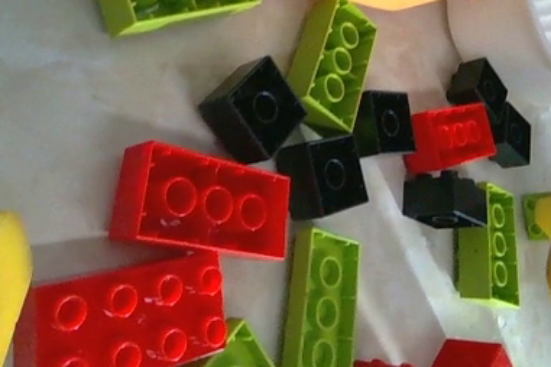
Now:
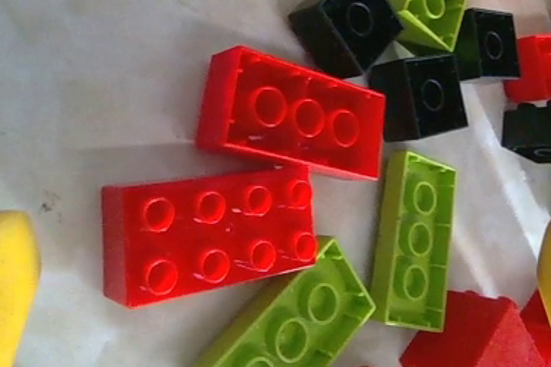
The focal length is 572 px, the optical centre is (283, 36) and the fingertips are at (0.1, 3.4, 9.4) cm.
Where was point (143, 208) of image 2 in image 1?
[55, 307]
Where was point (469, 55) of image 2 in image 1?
[369, 133]
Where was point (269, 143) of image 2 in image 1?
[180, 232]
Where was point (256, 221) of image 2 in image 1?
[168, 310]
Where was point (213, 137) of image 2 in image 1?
[125, 231]
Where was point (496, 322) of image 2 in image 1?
out of view
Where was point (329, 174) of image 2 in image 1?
[238, 257]
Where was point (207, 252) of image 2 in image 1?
[119, 346]
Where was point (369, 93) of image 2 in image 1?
[275, 176]
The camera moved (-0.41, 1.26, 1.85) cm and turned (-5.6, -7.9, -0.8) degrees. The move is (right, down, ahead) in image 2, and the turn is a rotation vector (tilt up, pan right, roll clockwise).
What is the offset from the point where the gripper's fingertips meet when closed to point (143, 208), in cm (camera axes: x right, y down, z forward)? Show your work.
Same point in image 1: (55, 307)
Lens distortion: small, but the shift is too small to rely on once the turn is undone
Depth by eye ≈ 15.2 cm
Right of the camera = (x − centre x) × depth / focal length = (143 − 283) × 15.2 / 572 = -3.7 cm
Down from the camera = (y − centre y) × depth / focal length = (208 − 36) × 15.2 / 572 = 4.6 cm
From the fingertips = (right, down, depth) − fingertips = (-3.7, 4.6, 15.2) − (0.1, 3.4, 9.4) = (-3.8, 1.2, 5.8) cm
Between the fingers? no
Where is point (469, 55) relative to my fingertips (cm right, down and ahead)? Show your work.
Same point in image 1: (369, 133)
Lens distortion: small
Without the rotation = (369, 133) rotated by (5.6, 7.9, 0.8) degrees = (449, 80)
Disparity in y = 80 − 55 = 25 px
Pixels from centre = 80 − 36 = 44 px
Depth = (focal length × move down − pixels from centre × move ahead) / disparity = (572 × 1.26 − 44 × 1.85) / 25 = (720.72 − 81.4) / 25 = 639.32 / 25 = 25.6 cm
Right of the camera = (x − centre x) × depth / focal length = (469 − 283) × 25.6 / 572 = 8.3 cm
Down from the camera = (y − centre y) × depth / focal length = (55 − 36) × 25.6 / 572 = 0.9 cm
From the fingertips = (right, down, depth) − fingertips = (8.3, 0.9, 25.6) − (0.1, 3.4, 9.4) = (8.2, -2.5, 16.2) cm
Between the fingers? no
